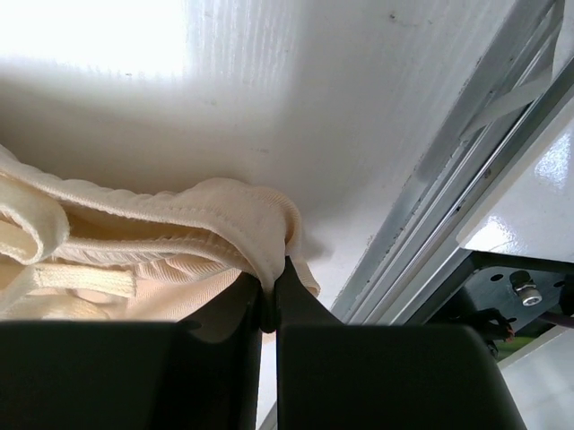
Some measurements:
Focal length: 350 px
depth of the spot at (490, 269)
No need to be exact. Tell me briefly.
The camera depth at the spot at (490, 269) is 185 millimetres.
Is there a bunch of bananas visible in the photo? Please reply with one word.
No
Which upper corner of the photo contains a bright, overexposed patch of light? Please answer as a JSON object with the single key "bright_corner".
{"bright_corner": "upper left"}
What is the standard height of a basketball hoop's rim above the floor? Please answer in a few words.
Ten feet (about 3.05 metres)
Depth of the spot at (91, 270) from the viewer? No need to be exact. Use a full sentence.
Seen from the camera, the spot at (91, 270) lies at a depth of 161 millimetres.
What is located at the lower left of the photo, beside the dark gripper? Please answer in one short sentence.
It is a piece of cream or peach-coloured fabric with stitched edges.
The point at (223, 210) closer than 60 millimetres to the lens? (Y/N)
N
